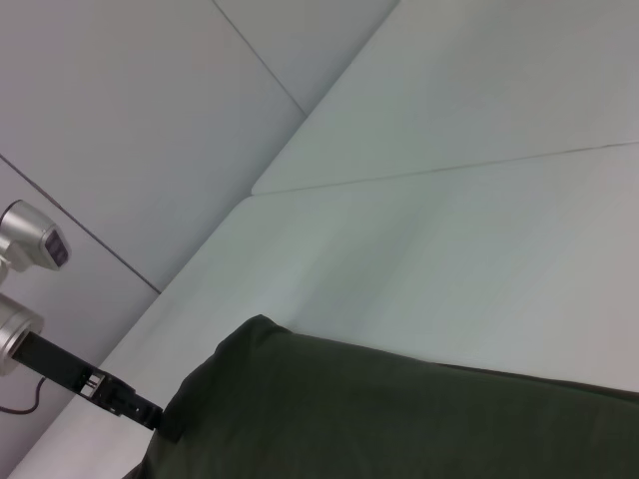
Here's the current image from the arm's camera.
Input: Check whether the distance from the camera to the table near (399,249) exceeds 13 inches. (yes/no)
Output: Yes.
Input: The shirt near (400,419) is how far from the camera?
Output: About 15.3 inches.
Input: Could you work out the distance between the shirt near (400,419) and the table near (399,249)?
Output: About 7.9 inches.
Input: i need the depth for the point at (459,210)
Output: About 21.3 inches.
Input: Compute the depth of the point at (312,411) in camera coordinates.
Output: About 17.7 inches.
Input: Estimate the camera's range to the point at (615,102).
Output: About 19.9 inches.
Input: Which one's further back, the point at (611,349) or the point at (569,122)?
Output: The point at (569,122).
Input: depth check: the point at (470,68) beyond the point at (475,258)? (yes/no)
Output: Yes.
